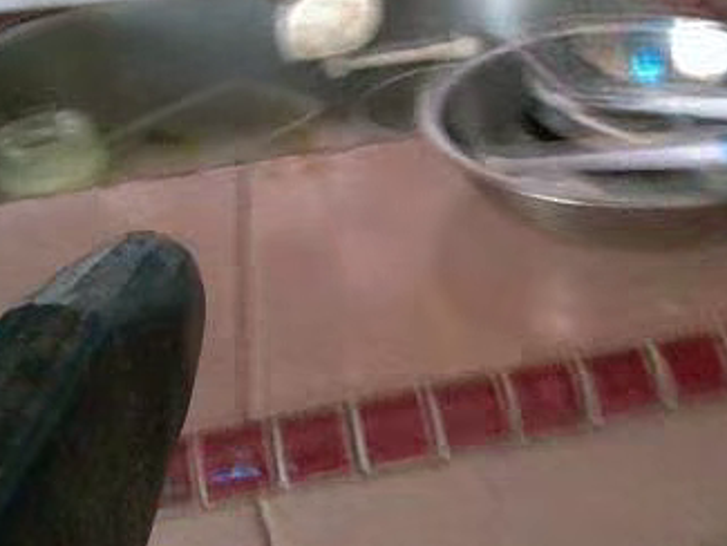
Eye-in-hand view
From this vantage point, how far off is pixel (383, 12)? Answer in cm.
Depth: 63.5 cm.
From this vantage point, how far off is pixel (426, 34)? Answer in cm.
Depth: 64.7 cm.
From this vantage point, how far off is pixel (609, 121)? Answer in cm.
Depth: 29.1 cm.
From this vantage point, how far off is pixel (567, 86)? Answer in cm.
Depth: 32.0 cm.
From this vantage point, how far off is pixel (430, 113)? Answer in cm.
Depth: 30.8 cm.
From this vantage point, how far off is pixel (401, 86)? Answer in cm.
Depth: 64.3 cm.
